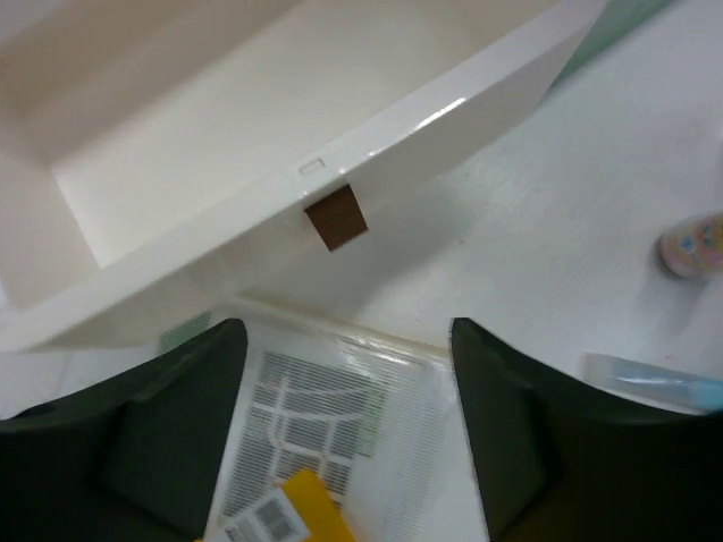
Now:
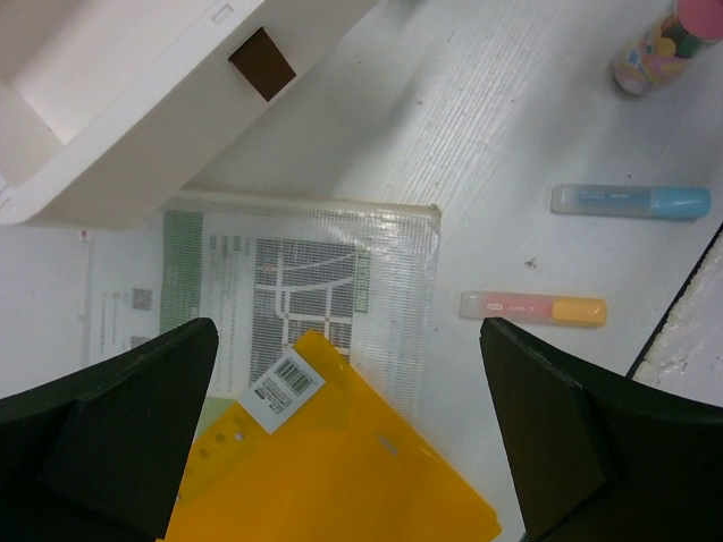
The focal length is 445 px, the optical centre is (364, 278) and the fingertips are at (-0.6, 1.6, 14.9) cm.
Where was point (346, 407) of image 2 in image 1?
out of view
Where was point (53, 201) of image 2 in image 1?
[65, 331]
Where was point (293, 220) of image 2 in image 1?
[308, 340]
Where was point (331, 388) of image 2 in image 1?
out of view
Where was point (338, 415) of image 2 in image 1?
out of view
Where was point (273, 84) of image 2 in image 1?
[341, 236]
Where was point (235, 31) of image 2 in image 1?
[322, 187]
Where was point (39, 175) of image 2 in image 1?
[54, 300]
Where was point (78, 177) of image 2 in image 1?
[101, 311]
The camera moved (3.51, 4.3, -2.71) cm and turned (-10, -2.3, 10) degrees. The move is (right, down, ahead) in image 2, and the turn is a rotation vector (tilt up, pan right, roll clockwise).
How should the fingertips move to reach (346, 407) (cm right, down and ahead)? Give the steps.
Same point in image 1: out of view, so can't triangulate
Depth ≈ 38.4 cm
Right of the camera = (x - centre x) · depth / focal length = (346 - 364) · 38.4 / 445 = -1.6 cm
Down from the camera = (y - centre y) · depth / focal length = (407 - 278) · 38.4 / 445 = 11.1 cm
Offset = (right, down, depth) - fingertips = (-1.6, 11.1, 38.4) - (-0.6, 1.6, 14.9) = (-1.0, 9.5, 23.5) cm
Is that point where the fingertips would close? no
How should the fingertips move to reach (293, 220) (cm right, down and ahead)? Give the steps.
Same point in image 1: (308, 340)
Lens distortion: small
Without the rotation = (308, 340) rotated by (10, 2.3, -10) degrees = (331, 269)
Disparity in y = 269 - 220 = 49 px
Pixels from centre = 269 - 278 = -9 px
Depth = (focal length · move down - pixels from centre · move ahead) / disparity = (445 · 4.3 - (-9) · (-2.71)) / 49 = (1913.5 - 24.39) / 49 = 1889.11 / 49 = 38.6 cm
Right of the camera = (x - centre x) · depth / focal length = (293 - 364) · 38.6 / 445 = -6.2 cm
Down from the camera = (y - centre y) · depth / focal length = (220 - 278) · 38.6 / 445 = -5.0 cm
Offset = (right, down, depth) - fingertips = (-6.2, -5.0, 38.6) - (-0.6, 1.6, 14.9) = (-5.6, -6.6, 23.7) cm
Is that point where the fingertips would close? no
